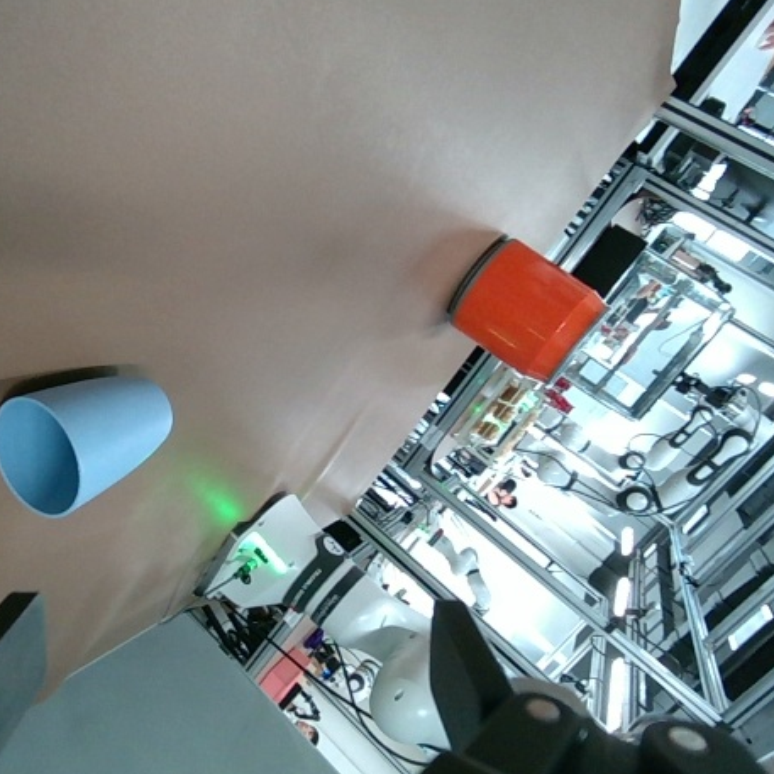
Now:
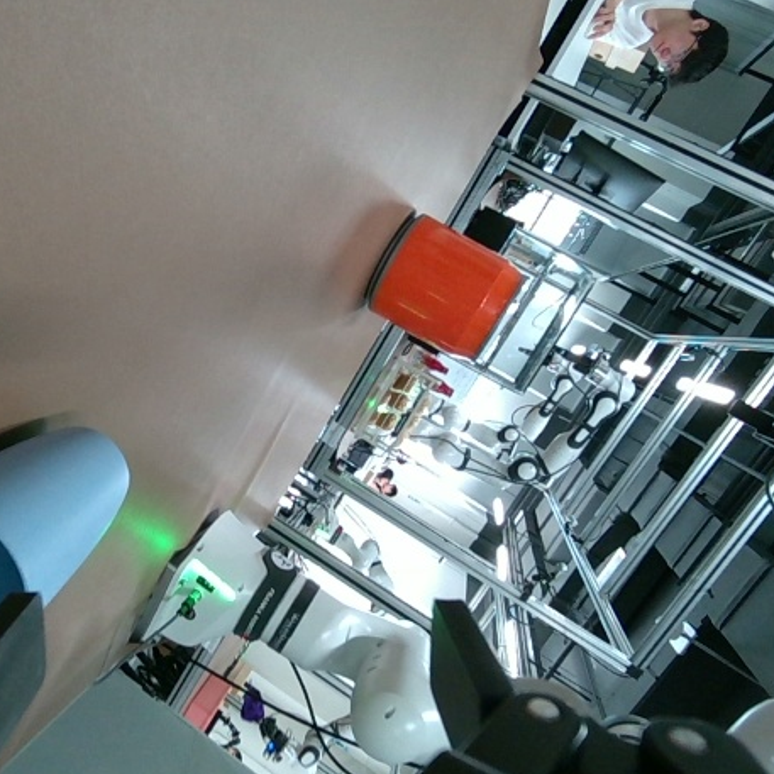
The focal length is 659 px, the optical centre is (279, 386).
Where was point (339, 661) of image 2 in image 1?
[372, 644]
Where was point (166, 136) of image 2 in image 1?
[201, 203]
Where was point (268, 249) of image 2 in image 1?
[316, 276]
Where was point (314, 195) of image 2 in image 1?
[365, 231]
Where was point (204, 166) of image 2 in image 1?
[239, 220]
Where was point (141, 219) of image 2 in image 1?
[182, 261]
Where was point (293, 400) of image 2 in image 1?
[368, 401]
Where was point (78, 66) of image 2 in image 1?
[122, 170]
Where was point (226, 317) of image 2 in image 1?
[275, 330]
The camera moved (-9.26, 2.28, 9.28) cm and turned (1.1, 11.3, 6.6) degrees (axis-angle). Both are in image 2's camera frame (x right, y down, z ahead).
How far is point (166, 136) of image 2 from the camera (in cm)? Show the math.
In image 1: (201, 203)
Lens distortion: small
Without the rotation = (201, 203) rotated by (-1.1, -11.3, -6.6) degrees = (44, 227)
Disparity in x = 44 - 166 = -122 px
Pixels from centre = 44 - 279 = -235 px
Depth = (focal length * move right - pixels from centre * move ahead) / disparity = (659 * (-9.26) - (-235) * 9.28) / (-122) = (-6102.34 - (-2180.8)) / (-122) = -3921.54 / (-122) = 32.1 cm
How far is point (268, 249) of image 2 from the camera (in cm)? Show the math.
In image 1: (316, 276)
Lens distortion: small
Without the rotation = (316, 276) rotated by (-1.1, -11.3, -6.6) degrees = (173, 292)
Disparity in x = 173 - 268 = -95 px
Pixels from centre = 173 - 279 = -106 px
Depth = (focal length * move right - pixels from centre * move ahead) / disparity = (659 * (-9.26) - (-106) * 9.28) / (-95) = (-6102.34 - (-983.68)) / (-95) = -5118.66 / (-95) = 53.9 cm
